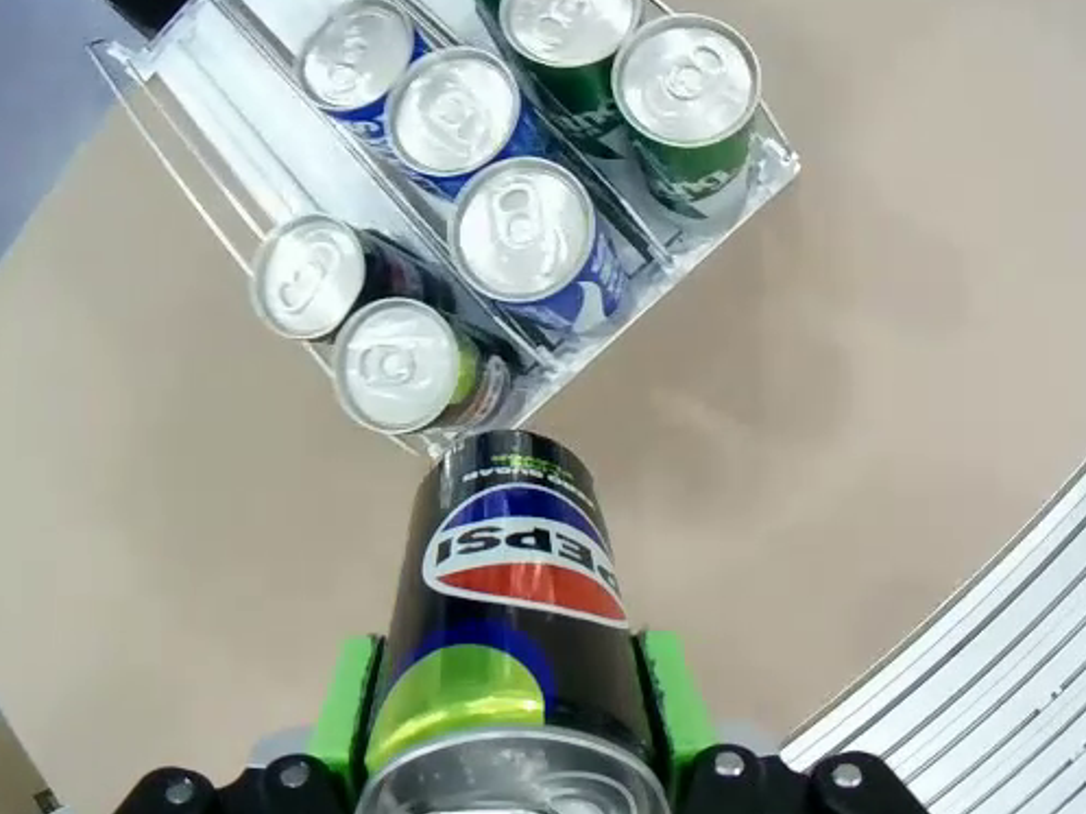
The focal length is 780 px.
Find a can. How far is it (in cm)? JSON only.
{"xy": [513, 797], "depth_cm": 10.3}
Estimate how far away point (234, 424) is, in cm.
45.7
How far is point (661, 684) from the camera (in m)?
0.126
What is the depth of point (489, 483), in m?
0.164
